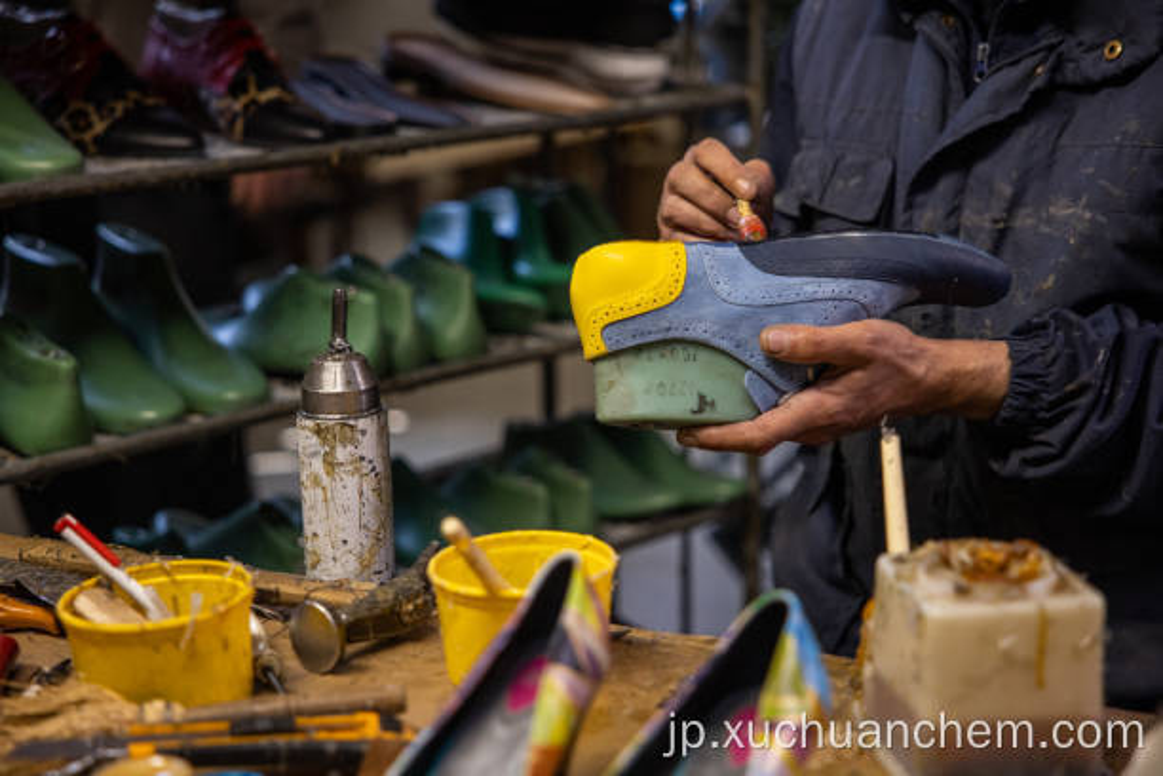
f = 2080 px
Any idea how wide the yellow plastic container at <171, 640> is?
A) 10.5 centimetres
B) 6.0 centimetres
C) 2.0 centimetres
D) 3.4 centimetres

A

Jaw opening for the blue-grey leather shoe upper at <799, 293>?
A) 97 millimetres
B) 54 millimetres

A

